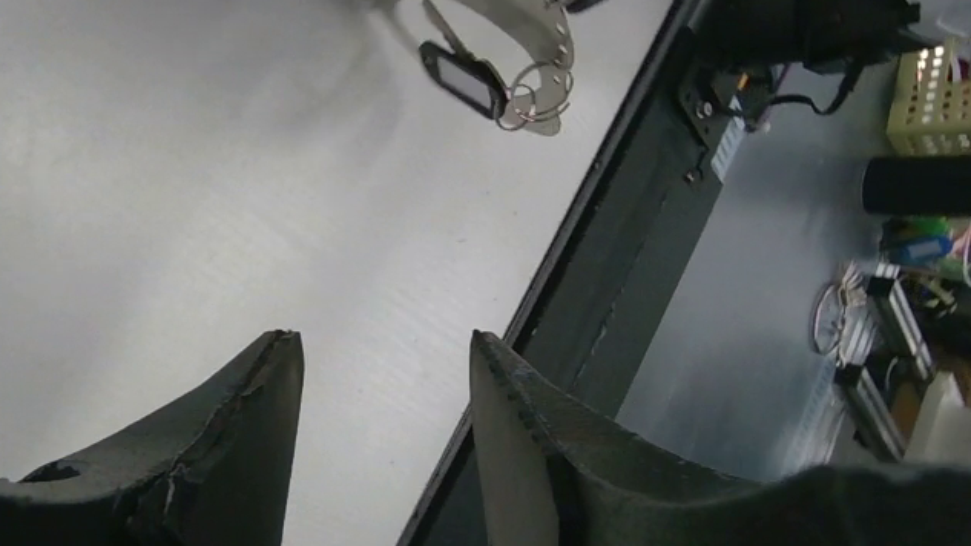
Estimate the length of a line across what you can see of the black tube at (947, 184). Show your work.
Physical size ≈ 6.4 cm
Edges: (947, 157), (947, 215)
Apparent size = 215 − 157 = 58 px
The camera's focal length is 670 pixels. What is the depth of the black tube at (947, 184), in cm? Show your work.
Distance = focal length × physical size ÷ apparent size = 670 × 6.4 ÷ 58 = 73.9 cm
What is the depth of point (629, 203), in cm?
51.3
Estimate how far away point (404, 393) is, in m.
0.40
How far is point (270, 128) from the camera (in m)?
0.33
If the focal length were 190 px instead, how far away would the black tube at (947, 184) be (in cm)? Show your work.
Distance = focal length × physical size ÷ apparent size = 190 × 6.4 ÷ 58 = 21.0 cm
